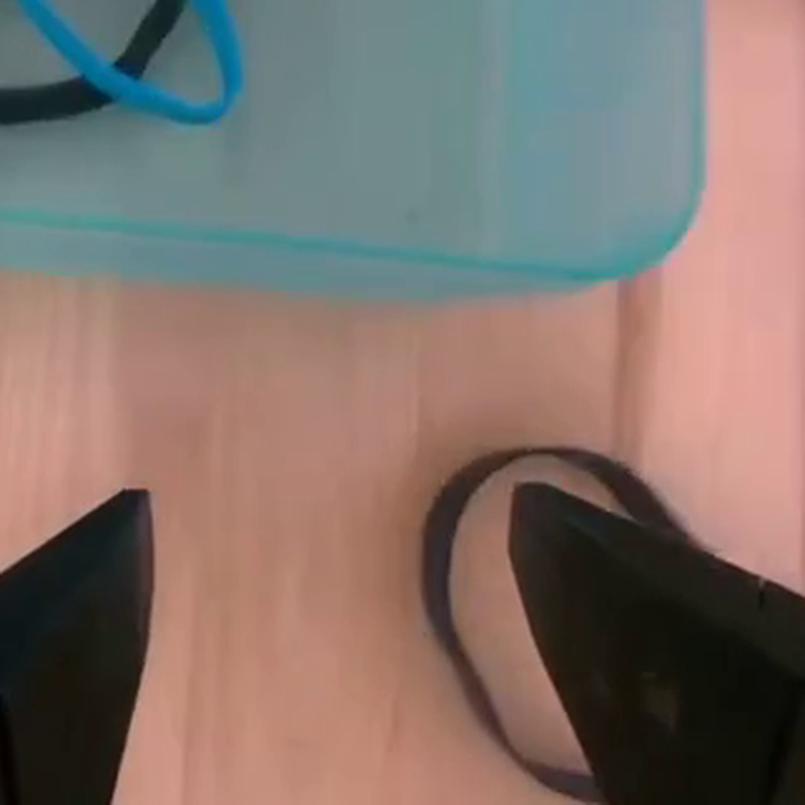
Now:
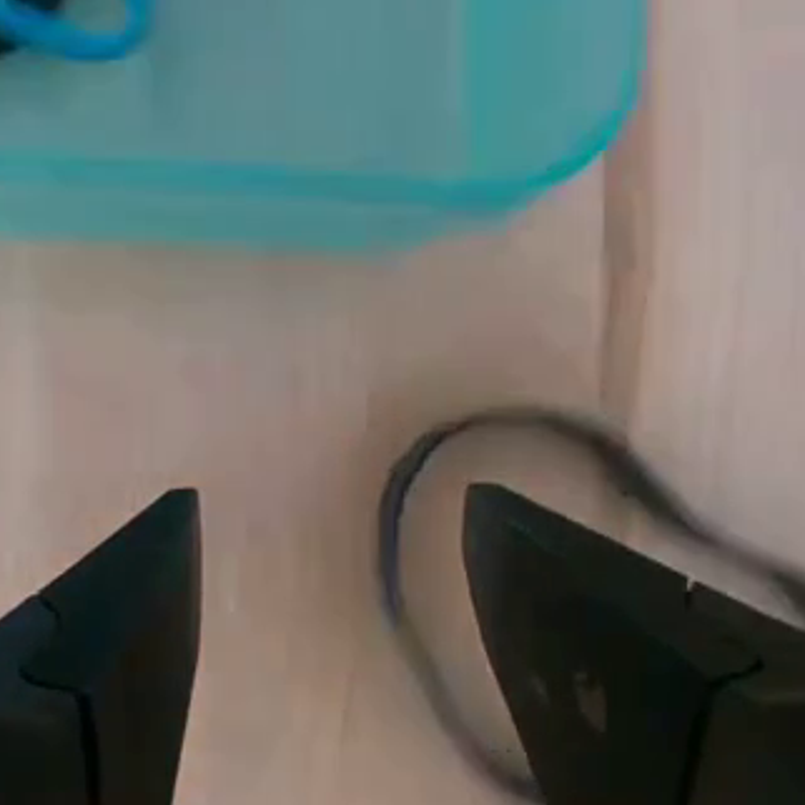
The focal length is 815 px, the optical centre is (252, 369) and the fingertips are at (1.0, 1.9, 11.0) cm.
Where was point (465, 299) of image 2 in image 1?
[502, 356]
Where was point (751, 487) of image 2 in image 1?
[735, 517]
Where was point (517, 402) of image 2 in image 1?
[545, 446]
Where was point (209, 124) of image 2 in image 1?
[284, 186]
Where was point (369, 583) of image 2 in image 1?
[417, 602]
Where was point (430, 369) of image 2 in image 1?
[471, 415]
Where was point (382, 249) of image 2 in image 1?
[433, 308]
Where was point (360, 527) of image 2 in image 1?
[407, 550]
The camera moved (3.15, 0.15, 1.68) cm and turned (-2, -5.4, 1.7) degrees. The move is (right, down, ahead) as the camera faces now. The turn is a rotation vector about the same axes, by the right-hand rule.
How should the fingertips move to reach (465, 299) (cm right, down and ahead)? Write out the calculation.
Match in image 1: (502, 356)
Lens distortion: small
Without the rotation = (502, 356) rotated by (2, 5.4, -1.7) degrees = (588, 318)
Parallax in x = 588 - 465 = 123 px
Pixels from centre = 588 - 252 = 336 px
Depth = (focal length * move right - pixels from centre * move ahead) / parallax = (815 * 3.15 - 336 * 1.68) / 123 = (2567.25 - 564.48) / 123 = 2002.77 / 123 = 16.3 cm
Right of the camera = (x - centre x) * depth / focal length = (465 - 252) * 16.3 / 815 = 4.3 cm
Down from the camera = (y - centre y) * depth / focal length = (299 - 369) * 16.3 / 815 = -1.4 cm
Offset = (right, down, depth) - fingertips = (4.3, -1.4, 16.3) - (1.0, 1.9, 11.0) = (3.3, -3.3, 5.3) cm
Between the fingers? no
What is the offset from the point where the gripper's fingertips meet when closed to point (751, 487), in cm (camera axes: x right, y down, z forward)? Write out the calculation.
Match in image 1: (735, 517)
Lens distortion: small
Without the rotation = (735, 517) rotated by (2, 5.4, -1.7) degrees = (846, 480)
Parallax in x = 846 - 751 = 95 px
Pixels from centre = 846 - 252 = 594 px
Depth = (focal length * move right - pixels from centre * move ahead) / parallax = (815 * 3.15 - 594 * 1.68) / 95 = (2567.25 - 997.92) / 95 = 1569.33 / 95 = 16.5 cm
Right of the camera = (x - centre x) * depth / focal length = (751 - 252) * 16.5 / 815 = 10.1 cm
Down from the camera = (y - centre y) * depth / focal length = (487 - 369) * 16.5 / 815 = 2.4 cm
Offset = (right, down, depth) - fingertips = (10.1, 2.4, 16.5) - (1.0, 1.9, 11.0) = (9.1, 0.5, 5.5) cm
Between the fingers? no
